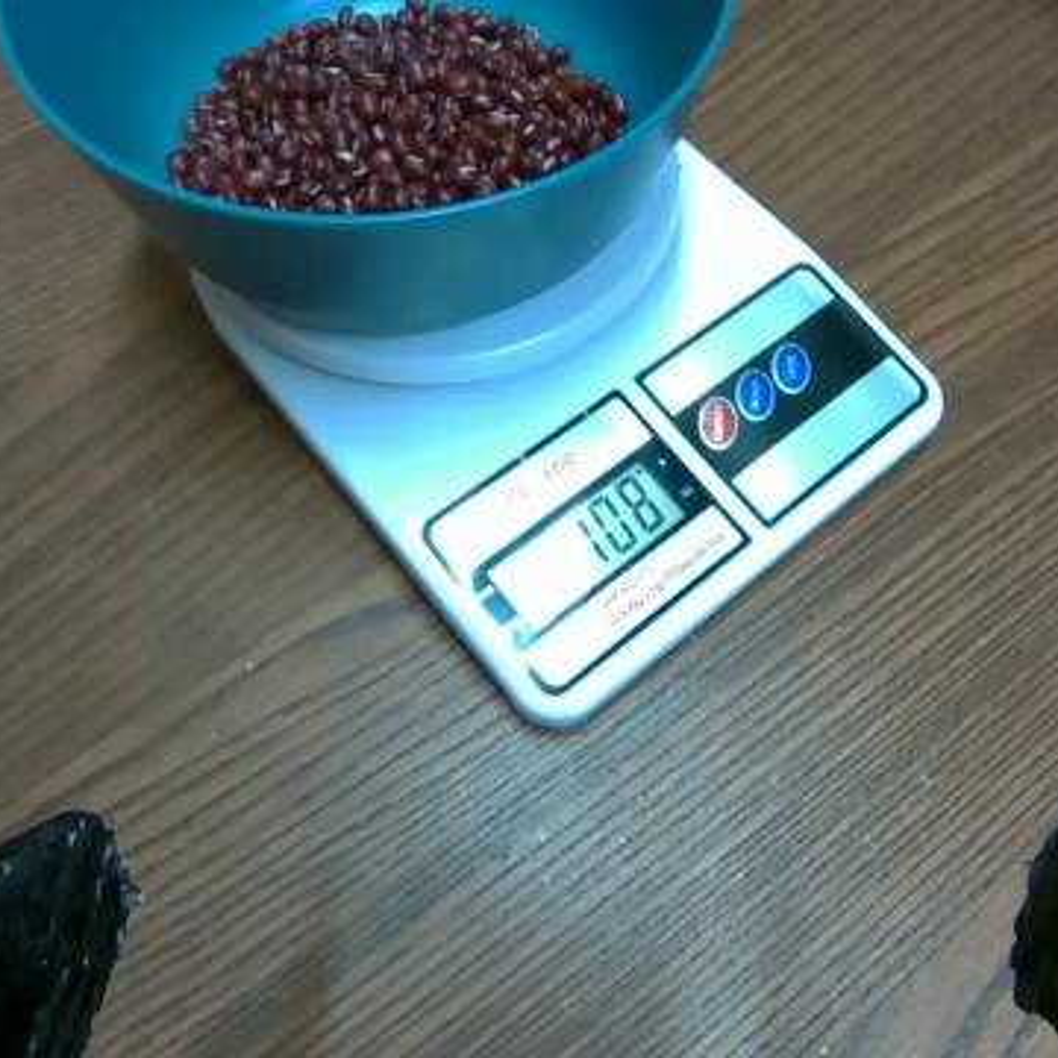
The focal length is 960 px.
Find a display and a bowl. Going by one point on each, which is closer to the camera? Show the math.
Display: pixel (630, 512), depth ~ 25.0 cm
Bowl: pixel (368, 274), depth ~ 20.0 cm
Depths: 20.0 < 25.0
Answer: bowl
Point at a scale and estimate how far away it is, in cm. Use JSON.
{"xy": [592, 451], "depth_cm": 25.4}
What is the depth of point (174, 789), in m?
0.234
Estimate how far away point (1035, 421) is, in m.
0.288
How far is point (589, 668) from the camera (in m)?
0.235
